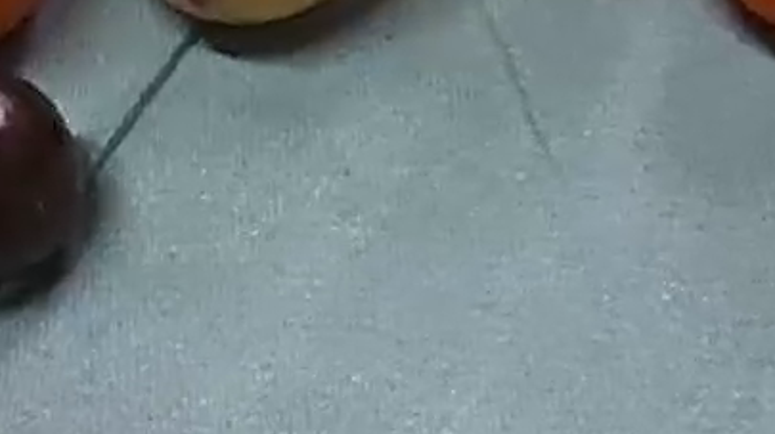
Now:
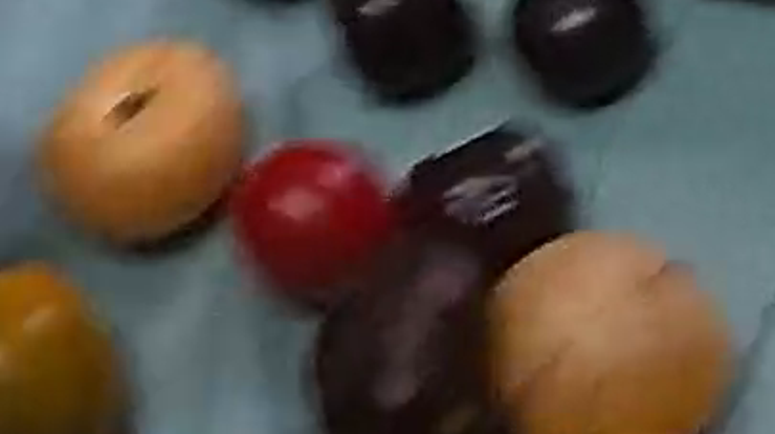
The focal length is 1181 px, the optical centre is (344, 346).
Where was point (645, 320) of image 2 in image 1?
out of view
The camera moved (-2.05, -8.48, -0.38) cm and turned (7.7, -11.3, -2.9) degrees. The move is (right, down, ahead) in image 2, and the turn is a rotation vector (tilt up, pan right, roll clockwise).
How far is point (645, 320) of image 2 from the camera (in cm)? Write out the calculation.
In image 1: out of view, so can't triangulate
Estimated depth ≈ 18.2 cm
